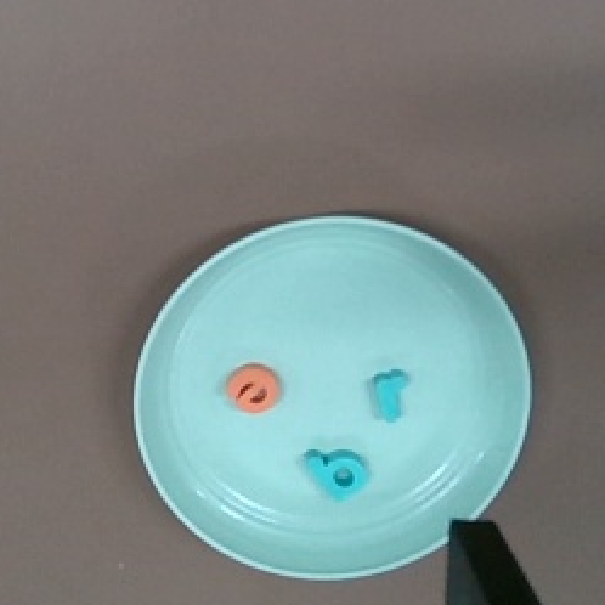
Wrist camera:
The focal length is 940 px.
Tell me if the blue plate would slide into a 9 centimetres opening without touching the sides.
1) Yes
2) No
2

